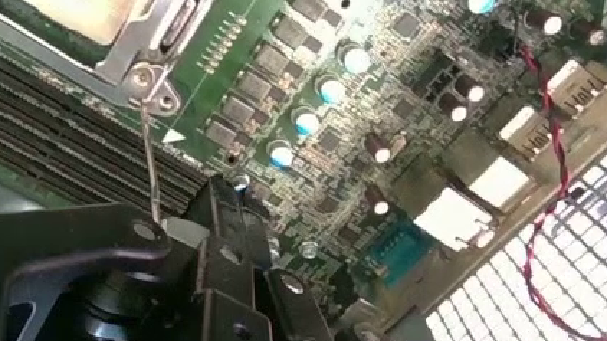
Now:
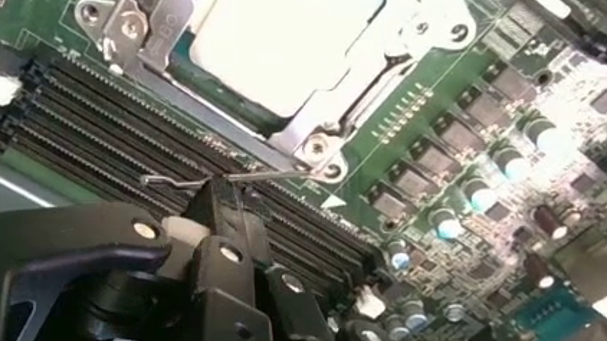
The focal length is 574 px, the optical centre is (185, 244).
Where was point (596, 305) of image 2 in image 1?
[416, 221]
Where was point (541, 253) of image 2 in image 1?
[380, 185]
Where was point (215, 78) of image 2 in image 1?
[33, 8]
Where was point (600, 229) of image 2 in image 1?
[429, 156]
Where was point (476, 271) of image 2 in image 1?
[323, 205]
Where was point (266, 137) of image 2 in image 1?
[92, 67]
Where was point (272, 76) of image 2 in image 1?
[86, 5]
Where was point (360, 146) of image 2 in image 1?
[187, 76]
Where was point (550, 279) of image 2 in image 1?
[384, 205]
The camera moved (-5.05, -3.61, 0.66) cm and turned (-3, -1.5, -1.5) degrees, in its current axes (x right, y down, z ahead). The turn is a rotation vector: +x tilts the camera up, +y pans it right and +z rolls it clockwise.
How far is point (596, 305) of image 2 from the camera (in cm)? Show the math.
Match in image 1: (416, 221)
Lens distortion: too large to triangulate
Estimated depth ≈ 18.6 cm
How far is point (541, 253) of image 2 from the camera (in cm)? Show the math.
Match in image 1: (380, 185)
Lens distortion: small
Corrected for the turn = (380, 185) rotated by (3, 1.5, 1.5) degrees = (400, 159)
Parallax in x = 400 − 541 = -141 px
Pixels from centre = 400 − 185 = 215 px
Depth = (focal length × move right − pixels from centre × move ahead) / parallax = (574 × (-5.05) − 215 × 0.66) / (-141) = (-2898.7 − 141.9) / (-141) = -3040.6 / (-141) = 21.6 cm
